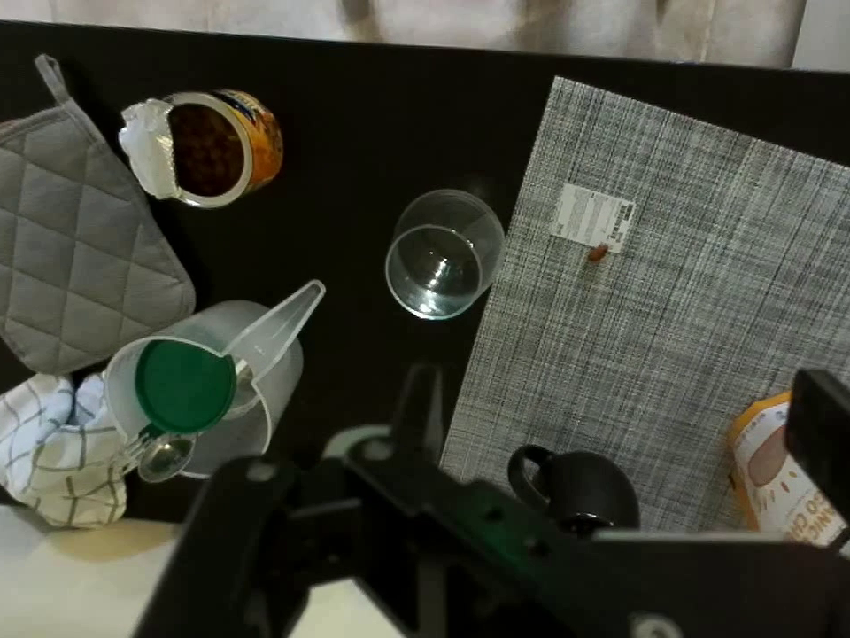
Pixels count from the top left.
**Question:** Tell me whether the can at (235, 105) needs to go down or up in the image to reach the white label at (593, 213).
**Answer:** down

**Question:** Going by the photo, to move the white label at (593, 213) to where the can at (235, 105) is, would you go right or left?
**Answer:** left

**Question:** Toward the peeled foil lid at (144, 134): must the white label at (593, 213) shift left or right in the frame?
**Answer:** left

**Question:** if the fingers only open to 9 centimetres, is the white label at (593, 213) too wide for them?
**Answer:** no

